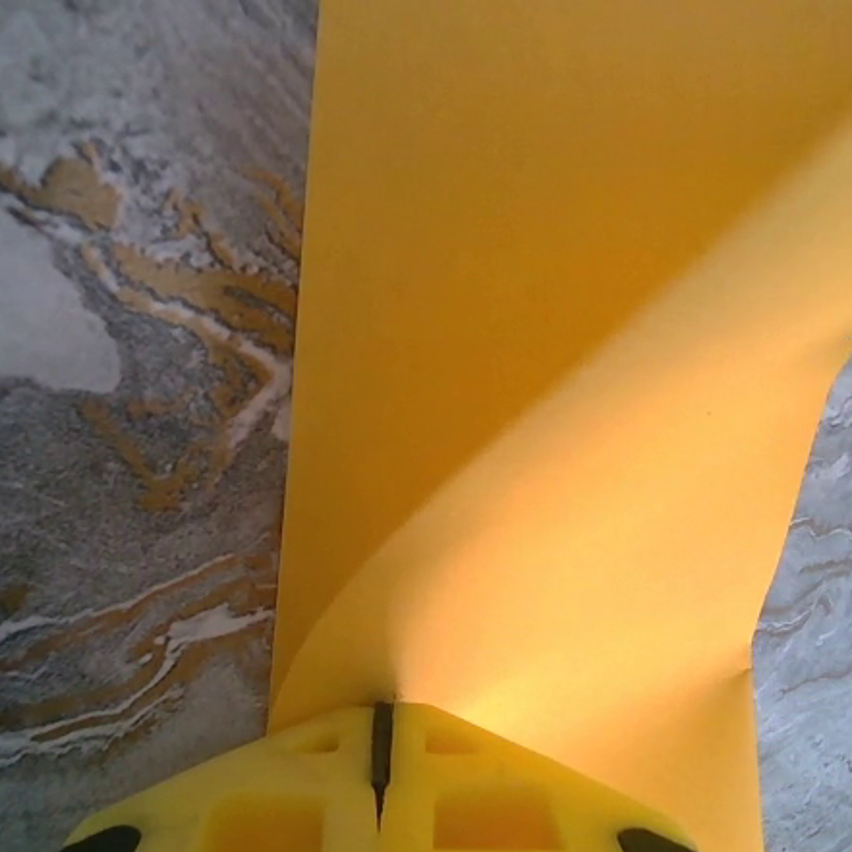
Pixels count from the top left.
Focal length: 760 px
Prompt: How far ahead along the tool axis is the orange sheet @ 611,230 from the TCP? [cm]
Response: The orange sheet @ 611,230 is 1 cm ahead.

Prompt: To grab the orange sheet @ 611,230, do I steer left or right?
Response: Hmm, right.

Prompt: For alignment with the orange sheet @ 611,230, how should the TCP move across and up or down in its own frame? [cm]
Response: It's 2 cm to the right and 6 cm up in the gripper's frame.

